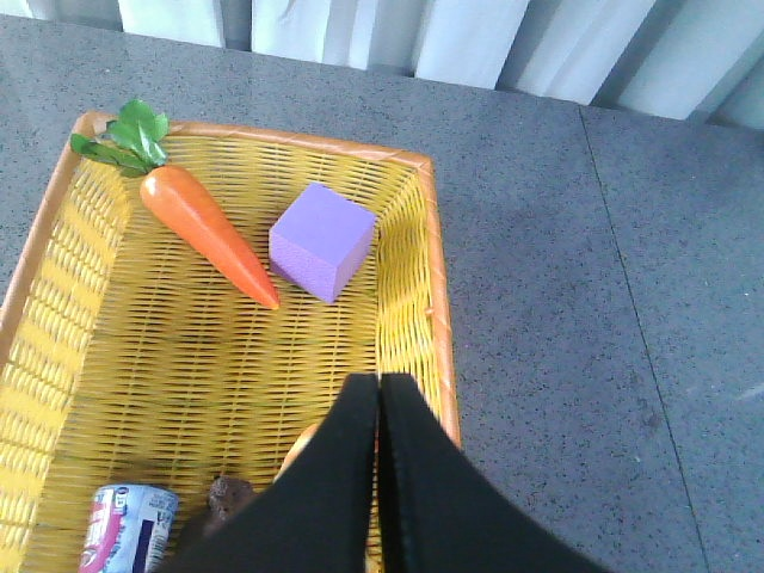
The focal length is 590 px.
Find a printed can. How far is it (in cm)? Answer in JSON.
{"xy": [125, 528], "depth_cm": 32.8}
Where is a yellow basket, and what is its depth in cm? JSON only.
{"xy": [437, 299], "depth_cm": 43.5}
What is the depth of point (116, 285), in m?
0.45
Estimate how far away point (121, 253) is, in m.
0.46
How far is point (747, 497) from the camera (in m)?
0.47
